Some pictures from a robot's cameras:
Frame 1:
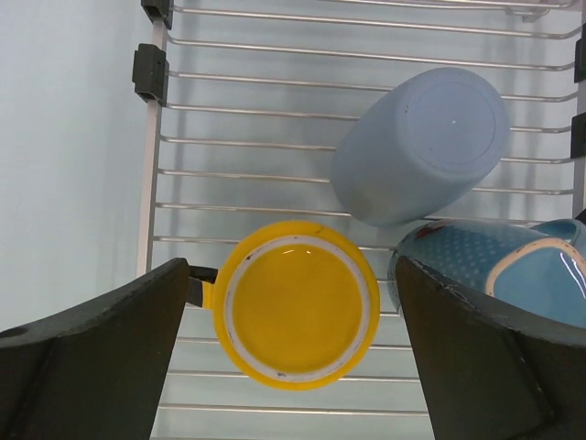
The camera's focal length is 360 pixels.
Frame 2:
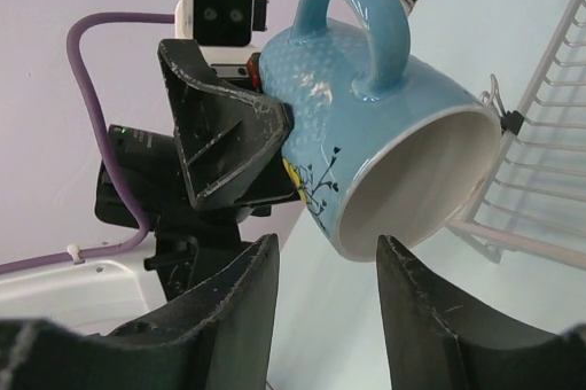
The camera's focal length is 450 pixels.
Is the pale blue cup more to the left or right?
Right.
